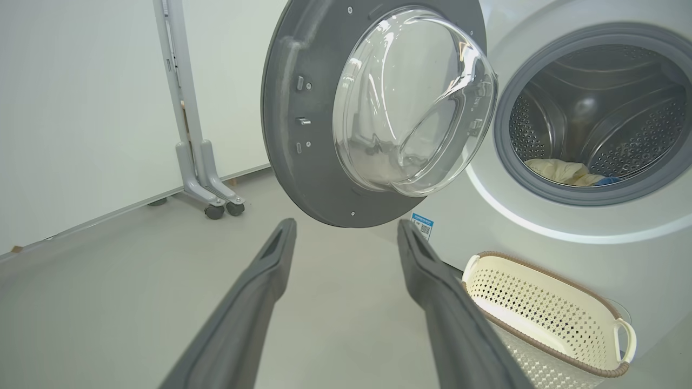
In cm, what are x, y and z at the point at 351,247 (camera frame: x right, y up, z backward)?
(2.0, -18.6, -83.9)

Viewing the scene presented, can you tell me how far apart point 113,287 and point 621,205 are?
1162 millimetres

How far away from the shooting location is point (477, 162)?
2.038 feet

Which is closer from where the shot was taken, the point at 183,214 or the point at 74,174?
the point at 74,174

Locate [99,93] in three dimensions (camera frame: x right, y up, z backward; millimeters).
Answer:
(-721, 283, -740)

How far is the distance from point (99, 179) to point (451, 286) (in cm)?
110.9

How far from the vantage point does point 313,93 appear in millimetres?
333

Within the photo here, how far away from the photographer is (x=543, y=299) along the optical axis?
0.600m

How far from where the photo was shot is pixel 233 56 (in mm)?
938

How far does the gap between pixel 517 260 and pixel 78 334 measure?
100.2 centimetres

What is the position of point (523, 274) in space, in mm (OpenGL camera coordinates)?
(419, -200, -615)

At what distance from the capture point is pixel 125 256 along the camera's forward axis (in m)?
0.761

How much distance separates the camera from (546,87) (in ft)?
2.306

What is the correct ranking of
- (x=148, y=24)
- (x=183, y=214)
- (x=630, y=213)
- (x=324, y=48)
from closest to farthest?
1. (x=324, y=48)
2. (x=630, y=213)
3. (x=148, y=24)
4. (x=183, y=214)

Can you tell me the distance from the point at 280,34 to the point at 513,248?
0.660 metres

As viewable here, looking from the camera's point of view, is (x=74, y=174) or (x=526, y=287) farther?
(x=74, y=174)

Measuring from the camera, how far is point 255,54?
3.224ft

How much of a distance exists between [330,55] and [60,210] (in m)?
0.996

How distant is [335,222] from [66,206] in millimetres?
903

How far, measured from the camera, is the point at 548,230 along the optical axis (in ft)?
1.876

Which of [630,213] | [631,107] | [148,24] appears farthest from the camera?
[148,24]

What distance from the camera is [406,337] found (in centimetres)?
57.9

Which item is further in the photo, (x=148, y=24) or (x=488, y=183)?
(x=148, y=24)
